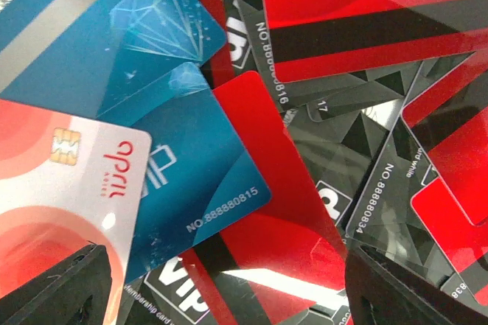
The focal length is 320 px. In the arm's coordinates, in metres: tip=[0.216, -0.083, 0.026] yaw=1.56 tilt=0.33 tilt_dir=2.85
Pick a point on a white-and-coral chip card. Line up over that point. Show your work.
White-and-coral chip card: pixel (49, 185)
Going straight down, the gripper lands at: (225, 240)
Error right in the picture ~ -0.057 m
Error up in the picture ~ 0.022 m
Picture right, in the arm's axes = (cos(yaw), sin(yaw)) = (cos(1.56), sin(1.56)) = (0.011, 1.000)
Picture up, in the arm's axes = (-sin(yaw), cos(yaw)) = (-1.000, 0.011)
Move = error right * picture right + error up * picture up = -0.057 * (0.011, 1.000) + 0.022 * (-1.000, 0.011) = (-0.023, -0.057) m
Target = tip + move = (0.216, -0.083) + (-0.023, -0.057) = (0.193, -0.140) m
Length of the move = sqrt((-0.023)**2 + (-0.057)**2) = 0.061 m
Lined up before the move (within 0.02 m)? 0.061 >= 0.02, so no
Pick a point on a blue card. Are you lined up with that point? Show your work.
Blue card: pixel (204, 177)
Going straight down, the gripper lands at: (225, 240)
Error right in the picture ~ -0.006 m
Error up in the picture ~ 0.023 m
Picture right, in the arm's axes = (cos(yaw), sin(yaw)) = (cos(1.56), sin(1.56)) = (0.011, 1.000)
Picture up, in the arm's axes = (-sin(yaw), cos(yaw)) = (-1.000, 0.011)
Move = error right * picture right + error up * picture up = -0.006 * (0.011, 1.000) + 0.023 * (-1.000, 0.011) = (-0.023, -0.006) m
Target = tip + move = (0.216, -0.083) + (-0.023, -0.006) = (0.193, -0.089) m
Length of the move = sqrt((-0.023)**2 + (-0.006)**2) = 0.024 m
Lined up (within 0.02 m)? 0.024 >= 0.02, so no
